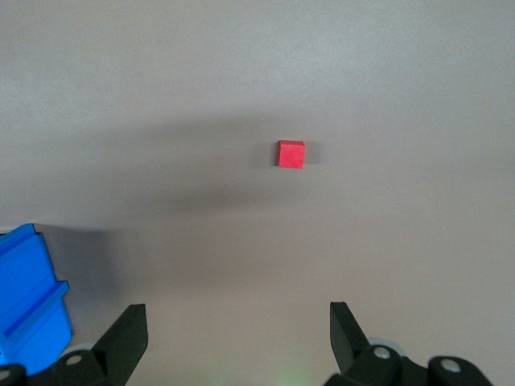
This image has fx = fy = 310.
In the wrist camera, up or down from the end effector centerline, how far is the small bright red cube (cm)? A rough figure will do. Format: JSON Use signs: + is up.
Answer:
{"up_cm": 9}
In this picture, how far from the camera is the small bright red cube (cm)? A rough figure will do. Format: JSON
Answer:
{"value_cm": 45}
side-to-side offset of the small bright red cube from fingertips
In cm, please. A rough figure will do. Format: JSON Use signs: + is right.
Answer:
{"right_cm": 6}
